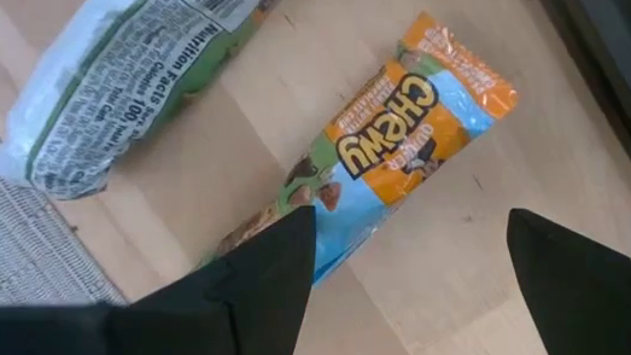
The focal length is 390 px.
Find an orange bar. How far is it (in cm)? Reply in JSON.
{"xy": [403, 140], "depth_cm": 10.3}
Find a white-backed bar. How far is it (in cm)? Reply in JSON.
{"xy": [132, 63], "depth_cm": 10.1}
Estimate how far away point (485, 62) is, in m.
0.117
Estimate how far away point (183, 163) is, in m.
0.126
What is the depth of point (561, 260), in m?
0.078
